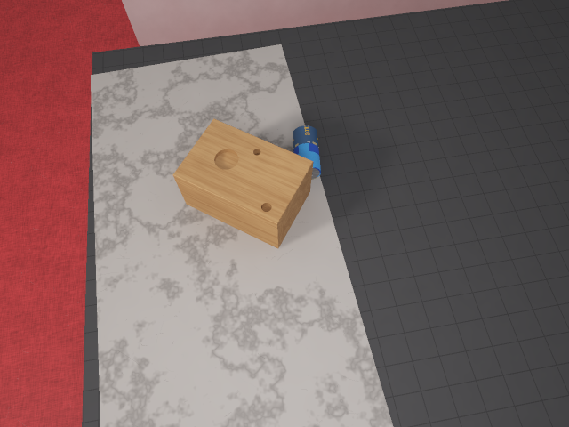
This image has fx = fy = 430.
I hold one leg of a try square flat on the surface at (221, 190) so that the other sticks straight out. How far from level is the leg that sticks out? Roughly 89 deg.
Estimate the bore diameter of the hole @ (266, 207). Roughly 0.9 centimeters.
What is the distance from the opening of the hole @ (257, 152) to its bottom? Roughly 0.7 centimeters.
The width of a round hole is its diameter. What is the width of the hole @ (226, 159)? Roughly 2.2 centimeters.
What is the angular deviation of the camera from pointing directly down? Roughly 26 deg.
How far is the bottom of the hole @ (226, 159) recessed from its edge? Roughly 0.5 centimeters.
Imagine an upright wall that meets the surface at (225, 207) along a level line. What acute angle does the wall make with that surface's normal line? Roughly 90 deg.
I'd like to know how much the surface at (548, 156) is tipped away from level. Roughly 0 deg.
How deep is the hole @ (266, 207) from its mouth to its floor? Roughly 0.6 centimeters.
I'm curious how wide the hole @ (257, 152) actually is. Roughly 0.7 centimeters.
